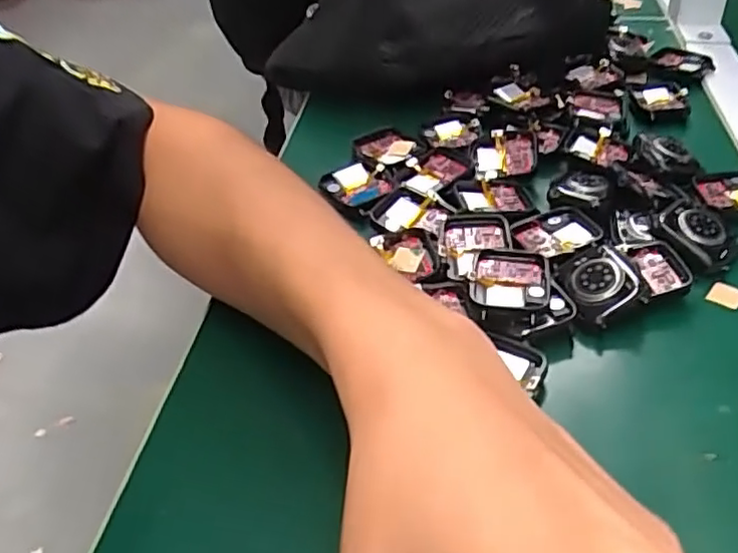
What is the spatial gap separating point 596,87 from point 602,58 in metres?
0.03

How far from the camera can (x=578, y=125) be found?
394 millimetres

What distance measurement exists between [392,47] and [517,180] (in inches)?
5.85

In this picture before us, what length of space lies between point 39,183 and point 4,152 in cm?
1.7

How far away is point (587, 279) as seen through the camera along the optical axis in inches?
11.44

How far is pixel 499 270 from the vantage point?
300 millimetres

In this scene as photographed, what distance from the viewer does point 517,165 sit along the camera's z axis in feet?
1.25

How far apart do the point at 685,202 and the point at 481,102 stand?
0.17 m

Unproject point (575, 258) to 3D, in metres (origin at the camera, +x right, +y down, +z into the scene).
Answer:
(0.101, -0.009, 0.304)

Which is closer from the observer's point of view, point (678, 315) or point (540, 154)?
point (678, 315)

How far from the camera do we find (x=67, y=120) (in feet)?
1.02

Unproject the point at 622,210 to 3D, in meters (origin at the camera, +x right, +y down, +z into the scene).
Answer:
(0.136, -0.036, 0.332)

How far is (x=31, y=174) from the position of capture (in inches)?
11.65

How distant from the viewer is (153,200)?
1.059ft

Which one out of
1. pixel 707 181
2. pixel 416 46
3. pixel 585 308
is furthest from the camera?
pixel 416 46

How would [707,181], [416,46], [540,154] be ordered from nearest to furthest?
[707,181] → [540,154] → [416,46]

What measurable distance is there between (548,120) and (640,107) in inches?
2.85

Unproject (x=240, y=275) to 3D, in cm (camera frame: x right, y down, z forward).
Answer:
(-5.0, 0.0, 28.0)

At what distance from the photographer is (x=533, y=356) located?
0.26 m

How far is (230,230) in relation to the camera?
28.3 centimetres

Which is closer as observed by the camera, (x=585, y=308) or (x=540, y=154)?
(x=585, y=308)

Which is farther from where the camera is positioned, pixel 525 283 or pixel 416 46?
pixel 416 46

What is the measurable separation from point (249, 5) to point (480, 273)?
85.4cm
